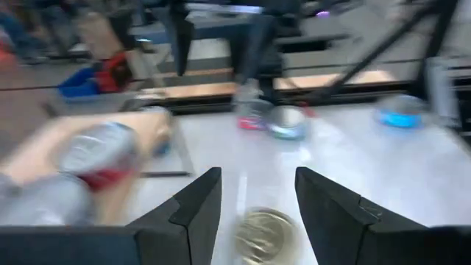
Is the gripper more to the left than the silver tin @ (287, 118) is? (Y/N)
Y.
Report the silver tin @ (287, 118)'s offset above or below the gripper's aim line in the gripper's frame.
9.2 cm down.
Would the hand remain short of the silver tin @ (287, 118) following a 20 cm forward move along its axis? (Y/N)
Y.
